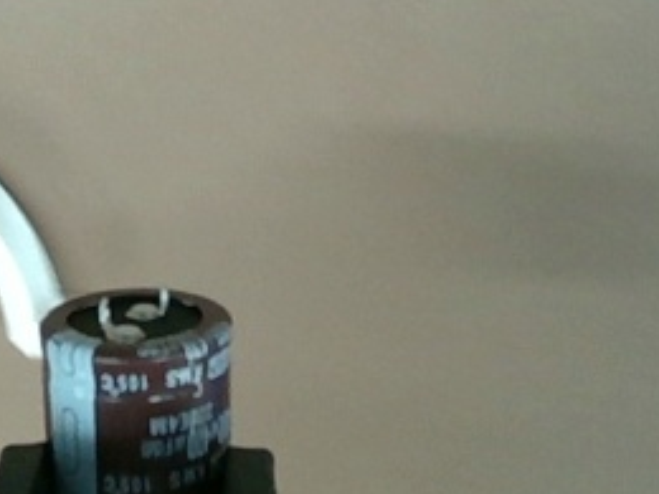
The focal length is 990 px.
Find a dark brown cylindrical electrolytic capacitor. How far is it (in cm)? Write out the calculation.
Pixel: (140, 414)
Endpoints: (57, 457), (224, 457)
Size in the image = 224 − 57 = 167 px
Actual size ≈ 2.5 cm
Distance = focal length × actual size ÷ size in the image = 990 × 2.5 ÷ 167 = 14.8 cm
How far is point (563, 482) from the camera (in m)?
0.357
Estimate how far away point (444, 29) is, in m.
0.312
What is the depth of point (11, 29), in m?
0.328
